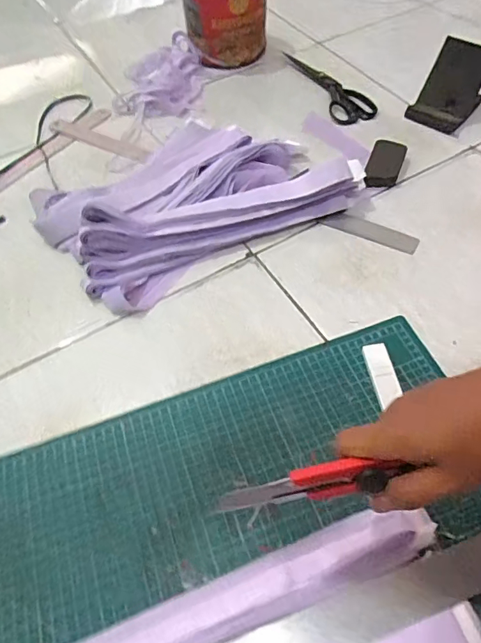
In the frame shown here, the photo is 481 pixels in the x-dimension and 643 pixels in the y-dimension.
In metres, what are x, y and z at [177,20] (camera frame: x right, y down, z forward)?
(-0.134, -0.637, 1.005)

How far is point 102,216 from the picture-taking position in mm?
591

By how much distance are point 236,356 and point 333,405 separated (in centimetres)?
12.2

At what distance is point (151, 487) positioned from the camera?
0.455 metres

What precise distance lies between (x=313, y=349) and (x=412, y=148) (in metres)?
0.392

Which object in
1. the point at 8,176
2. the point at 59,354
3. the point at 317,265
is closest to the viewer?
the point at 59,354

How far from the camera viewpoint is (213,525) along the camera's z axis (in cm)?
43.3

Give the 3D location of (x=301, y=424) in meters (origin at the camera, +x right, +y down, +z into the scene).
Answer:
(0.063, 0.106, 0.484)

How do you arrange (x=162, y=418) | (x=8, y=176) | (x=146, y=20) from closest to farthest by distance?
(x=162, y=418)
(x=8, y=176)
(x=146, y=20)

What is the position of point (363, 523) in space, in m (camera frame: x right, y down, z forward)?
(0.107, 0.176, 0.410)

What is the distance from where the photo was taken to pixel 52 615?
0.400 m

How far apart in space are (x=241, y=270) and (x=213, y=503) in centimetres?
29.0

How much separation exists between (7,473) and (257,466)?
24.5cm

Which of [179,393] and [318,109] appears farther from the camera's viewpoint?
[318,109]

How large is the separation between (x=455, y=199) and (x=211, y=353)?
0.405 m

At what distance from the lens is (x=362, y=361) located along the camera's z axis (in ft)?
1.693

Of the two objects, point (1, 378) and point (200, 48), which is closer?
point (1, 378)

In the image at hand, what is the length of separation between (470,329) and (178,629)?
1.375ft

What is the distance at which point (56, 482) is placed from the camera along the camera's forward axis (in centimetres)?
46.0

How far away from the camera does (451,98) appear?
78.0cm

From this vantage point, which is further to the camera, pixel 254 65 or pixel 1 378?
pixel 254 65

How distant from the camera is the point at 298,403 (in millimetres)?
497

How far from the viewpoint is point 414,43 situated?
3.140 feet
